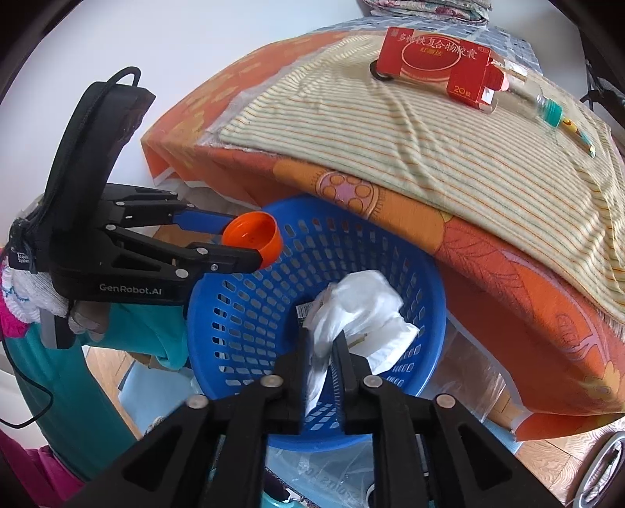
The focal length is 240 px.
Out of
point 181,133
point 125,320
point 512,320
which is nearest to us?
point 512,320

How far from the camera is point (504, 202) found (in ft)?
0.437

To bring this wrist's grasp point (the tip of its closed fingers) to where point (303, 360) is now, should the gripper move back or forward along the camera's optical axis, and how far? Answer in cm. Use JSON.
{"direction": "back", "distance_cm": 3.6}

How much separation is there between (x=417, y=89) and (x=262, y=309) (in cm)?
37.1

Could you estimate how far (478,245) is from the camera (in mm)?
133

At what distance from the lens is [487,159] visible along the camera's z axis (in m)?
0.147

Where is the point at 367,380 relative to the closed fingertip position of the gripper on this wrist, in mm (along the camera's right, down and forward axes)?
(18, 2, -51)

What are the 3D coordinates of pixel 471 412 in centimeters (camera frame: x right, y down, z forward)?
(27.7, 24.8, 30.4)

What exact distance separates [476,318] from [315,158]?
0.711 feet

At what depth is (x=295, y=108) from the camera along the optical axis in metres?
0.242

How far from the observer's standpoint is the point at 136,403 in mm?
464

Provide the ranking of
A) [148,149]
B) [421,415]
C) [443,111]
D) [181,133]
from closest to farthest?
1. [421,415]
2. [443,111]
3. [181,133]
4. [148,149]

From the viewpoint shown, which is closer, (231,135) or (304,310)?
(231,135)

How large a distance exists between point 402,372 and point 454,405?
141mm

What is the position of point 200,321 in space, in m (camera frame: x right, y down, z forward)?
(-0.125, 0.054, 0.238)

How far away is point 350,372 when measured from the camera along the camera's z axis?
0.085m

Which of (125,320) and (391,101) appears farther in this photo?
(125,320)

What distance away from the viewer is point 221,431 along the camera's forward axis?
0.204 ft

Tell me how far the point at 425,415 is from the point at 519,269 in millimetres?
125

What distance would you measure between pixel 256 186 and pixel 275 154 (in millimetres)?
111

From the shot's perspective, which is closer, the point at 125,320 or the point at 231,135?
the point at 231,135

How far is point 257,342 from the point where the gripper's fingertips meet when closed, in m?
0.237

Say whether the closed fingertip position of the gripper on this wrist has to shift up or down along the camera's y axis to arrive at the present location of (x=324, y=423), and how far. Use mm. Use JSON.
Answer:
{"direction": "down", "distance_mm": 112}

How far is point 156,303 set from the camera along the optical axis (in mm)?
101

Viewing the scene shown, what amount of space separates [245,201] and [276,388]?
0.417 meters

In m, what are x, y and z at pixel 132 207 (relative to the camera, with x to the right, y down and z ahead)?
(-0.133, -0.047, 0.133)

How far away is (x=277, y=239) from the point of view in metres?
0.181
